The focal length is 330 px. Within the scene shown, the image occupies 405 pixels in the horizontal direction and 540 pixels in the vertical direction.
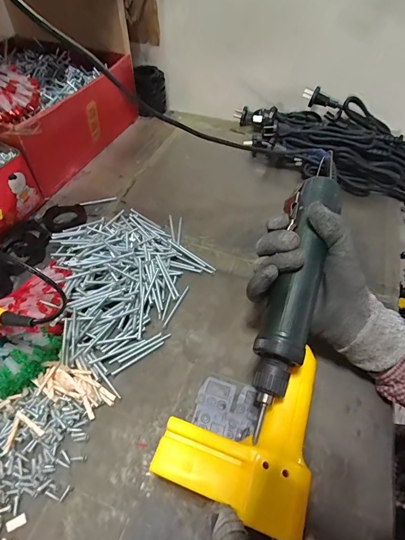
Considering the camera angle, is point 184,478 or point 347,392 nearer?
point 184,478

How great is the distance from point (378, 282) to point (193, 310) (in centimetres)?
23.2

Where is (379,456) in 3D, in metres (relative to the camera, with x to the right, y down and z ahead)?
(0.155, 0.164, 0.291)

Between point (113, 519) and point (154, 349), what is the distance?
147mm

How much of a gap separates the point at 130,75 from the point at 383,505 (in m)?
0.71

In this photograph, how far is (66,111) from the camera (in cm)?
48.4

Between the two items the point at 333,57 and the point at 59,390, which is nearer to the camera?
the point at 59,390

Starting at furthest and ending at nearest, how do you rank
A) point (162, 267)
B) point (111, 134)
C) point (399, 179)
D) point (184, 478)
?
point (111, 134), point (399, 179), point (162, 267), point (184, 478)

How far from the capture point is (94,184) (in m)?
0.54

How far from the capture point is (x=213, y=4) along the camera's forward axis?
0.67m

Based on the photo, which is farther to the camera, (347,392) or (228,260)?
(228,260)

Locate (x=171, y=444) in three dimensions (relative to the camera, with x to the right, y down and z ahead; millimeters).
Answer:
(-24, 136, 258)

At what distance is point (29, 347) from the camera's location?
31.5cm

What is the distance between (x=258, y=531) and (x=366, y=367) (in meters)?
0.17

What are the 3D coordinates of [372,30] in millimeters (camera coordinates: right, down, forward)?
(253, -357, 495)

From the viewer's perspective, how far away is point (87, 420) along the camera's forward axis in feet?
1.01

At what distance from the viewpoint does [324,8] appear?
0.47 meters

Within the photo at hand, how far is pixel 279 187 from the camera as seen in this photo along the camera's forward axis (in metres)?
0.57

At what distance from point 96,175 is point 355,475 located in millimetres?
526

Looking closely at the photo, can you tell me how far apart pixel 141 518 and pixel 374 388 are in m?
0.24

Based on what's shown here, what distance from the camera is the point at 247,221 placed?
1.602 feet

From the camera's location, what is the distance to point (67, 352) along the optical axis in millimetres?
340

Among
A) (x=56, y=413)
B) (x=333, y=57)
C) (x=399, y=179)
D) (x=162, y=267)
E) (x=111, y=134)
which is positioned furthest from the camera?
(x=111, y=134)
